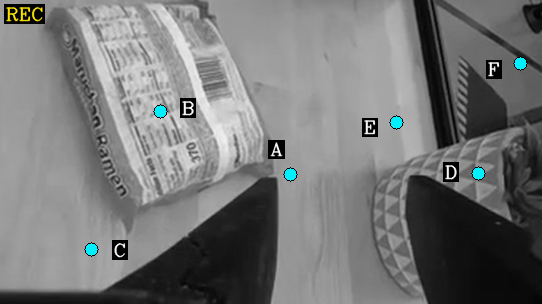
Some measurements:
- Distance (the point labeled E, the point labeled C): 32.4 cm
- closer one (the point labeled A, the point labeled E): the point labeled A
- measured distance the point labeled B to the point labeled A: 13.0 cm
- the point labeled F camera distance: 303.5 cm
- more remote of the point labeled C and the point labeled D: the point labeled D
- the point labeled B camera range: 28.2 cm
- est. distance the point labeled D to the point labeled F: 314.4 cm
